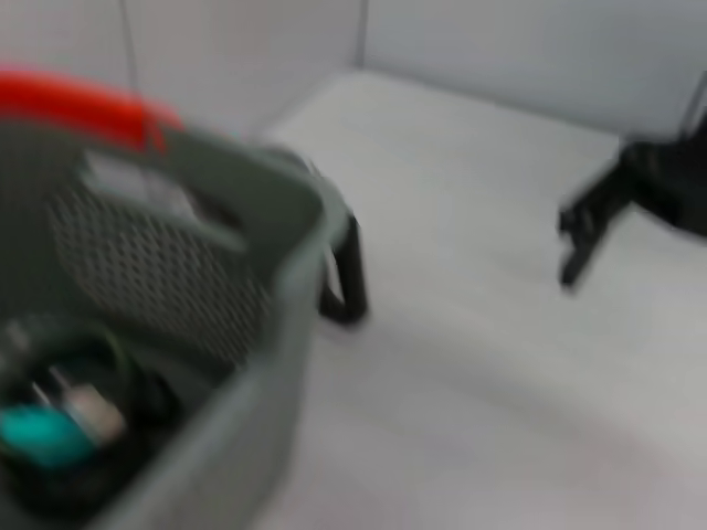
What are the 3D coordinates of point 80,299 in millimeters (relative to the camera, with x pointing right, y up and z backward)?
(-175, -20, -446)

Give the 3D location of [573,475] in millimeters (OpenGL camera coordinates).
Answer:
(141, -128, -421)

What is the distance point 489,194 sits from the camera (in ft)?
2.170

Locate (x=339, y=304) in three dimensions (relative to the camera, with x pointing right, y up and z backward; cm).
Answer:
(-0.5, -2.5, -48.1)

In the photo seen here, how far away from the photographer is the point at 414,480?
409mm

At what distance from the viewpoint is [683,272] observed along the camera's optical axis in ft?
1.917

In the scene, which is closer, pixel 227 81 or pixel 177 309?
pixel 177 309

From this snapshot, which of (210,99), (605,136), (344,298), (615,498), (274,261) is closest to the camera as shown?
(274,261)

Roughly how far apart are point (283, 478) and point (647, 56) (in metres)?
0.588

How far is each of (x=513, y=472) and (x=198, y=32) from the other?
1.339 ft

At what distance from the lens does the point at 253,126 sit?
2.190ft

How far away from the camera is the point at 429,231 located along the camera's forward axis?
61.0 centimetres

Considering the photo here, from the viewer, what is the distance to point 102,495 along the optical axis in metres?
0.362

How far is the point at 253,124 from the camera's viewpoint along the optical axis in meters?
0.666

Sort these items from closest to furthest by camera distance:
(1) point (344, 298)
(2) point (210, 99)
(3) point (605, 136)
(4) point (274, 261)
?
(4) point (274, 261) < (1) point (344, 298) < (2) point (210, 99) < (3) point (605, 136)

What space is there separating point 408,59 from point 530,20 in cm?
15.3

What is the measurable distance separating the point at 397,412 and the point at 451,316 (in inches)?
4.24

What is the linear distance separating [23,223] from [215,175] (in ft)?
0.489

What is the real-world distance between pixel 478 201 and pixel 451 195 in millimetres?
27

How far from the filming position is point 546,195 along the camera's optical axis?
2.181 ft

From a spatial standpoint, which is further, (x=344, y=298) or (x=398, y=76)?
(x=398, y=76)

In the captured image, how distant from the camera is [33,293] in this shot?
1.451 ft
